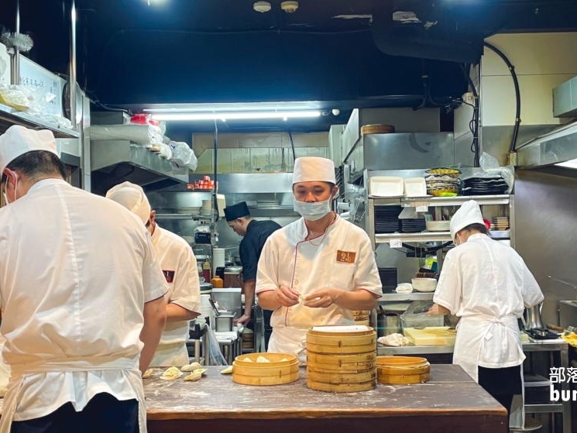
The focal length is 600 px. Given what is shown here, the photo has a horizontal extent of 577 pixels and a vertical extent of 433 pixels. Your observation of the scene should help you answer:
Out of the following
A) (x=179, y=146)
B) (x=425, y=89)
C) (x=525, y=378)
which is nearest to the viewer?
(x=525, y=378)

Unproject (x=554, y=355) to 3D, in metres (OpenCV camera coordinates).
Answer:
(1.80, 0.94, 3.98)

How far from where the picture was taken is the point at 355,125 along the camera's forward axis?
5475 mm

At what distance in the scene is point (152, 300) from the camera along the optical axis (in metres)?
2.04

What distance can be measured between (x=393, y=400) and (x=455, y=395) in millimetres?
229

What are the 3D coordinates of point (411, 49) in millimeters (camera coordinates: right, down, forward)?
(925, -1250, 4440)

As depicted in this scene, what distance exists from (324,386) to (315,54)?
3477 mm

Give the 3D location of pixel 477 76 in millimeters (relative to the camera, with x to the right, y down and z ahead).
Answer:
(1489, -1104, 4643)

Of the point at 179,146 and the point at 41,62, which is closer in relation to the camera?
the point at 41,62

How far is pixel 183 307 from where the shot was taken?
2761mm

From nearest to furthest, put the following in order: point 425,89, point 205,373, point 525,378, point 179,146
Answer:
point 205,373
point 525,378
point 425,89
point 179,146

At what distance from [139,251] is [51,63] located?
3002 mm

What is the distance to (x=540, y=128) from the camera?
4516 millimetres

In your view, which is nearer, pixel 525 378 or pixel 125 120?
pixel 525 378

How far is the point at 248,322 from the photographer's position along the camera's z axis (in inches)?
238

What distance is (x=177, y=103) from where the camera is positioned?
5008 millimetres

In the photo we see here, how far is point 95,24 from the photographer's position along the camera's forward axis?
479 centimetres

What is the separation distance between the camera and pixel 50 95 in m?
3.09

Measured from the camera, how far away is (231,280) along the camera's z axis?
745 centimetres

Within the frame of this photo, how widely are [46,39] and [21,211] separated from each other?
2971 millimetres

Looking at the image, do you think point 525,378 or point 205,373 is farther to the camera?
point 525,378

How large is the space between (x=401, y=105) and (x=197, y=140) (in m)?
4.55

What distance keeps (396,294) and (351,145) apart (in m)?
2.06
